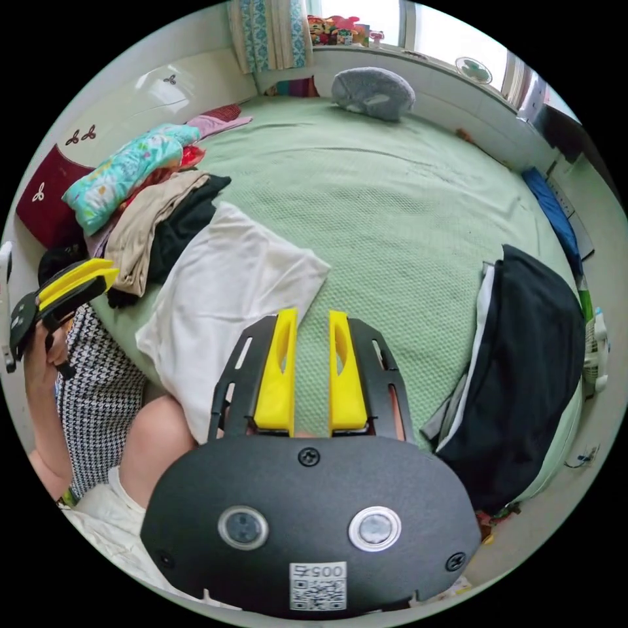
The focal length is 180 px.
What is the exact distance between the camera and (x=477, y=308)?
0.237 metres

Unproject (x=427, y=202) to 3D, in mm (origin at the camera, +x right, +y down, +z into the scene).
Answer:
(264, -272, 333)

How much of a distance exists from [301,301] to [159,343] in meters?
0.287

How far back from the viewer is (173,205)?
0.992 ft

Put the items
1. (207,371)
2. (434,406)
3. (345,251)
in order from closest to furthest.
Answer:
(434,406) < (207,371) < (345,251)

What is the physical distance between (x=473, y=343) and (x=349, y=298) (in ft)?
0.736

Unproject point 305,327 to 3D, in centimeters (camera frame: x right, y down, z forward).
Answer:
(-1.5, 1.4, 27.0)

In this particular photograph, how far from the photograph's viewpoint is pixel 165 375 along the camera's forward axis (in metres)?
0.254

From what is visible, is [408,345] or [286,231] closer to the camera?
[408,345]

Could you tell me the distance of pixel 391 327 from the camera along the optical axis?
0.260m

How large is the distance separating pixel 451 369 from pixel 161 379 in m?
0.501

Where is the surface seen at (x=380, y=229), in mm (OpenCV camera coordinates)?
(124, -168, 315)

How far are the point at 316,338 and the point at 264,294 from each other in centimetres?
11.0

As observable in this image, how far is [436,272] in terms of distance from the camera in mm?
280

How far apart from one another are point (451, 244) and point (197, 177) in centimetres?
63.0

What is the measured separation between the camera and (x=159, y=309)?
273 millimetres

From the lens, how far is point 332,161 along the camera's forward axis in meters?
0.391

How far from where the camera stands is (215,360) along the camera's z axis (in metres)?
0.256

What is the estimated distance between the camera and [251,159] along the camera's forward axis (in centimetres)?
42.0

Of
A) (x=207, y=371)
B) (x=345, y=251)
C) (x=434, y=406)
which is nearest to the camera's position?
(x=434, y=406)

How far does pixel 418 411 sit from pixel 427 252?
27.7 centimetres

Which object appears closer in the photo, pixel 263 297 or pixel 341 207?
pixel 263 297
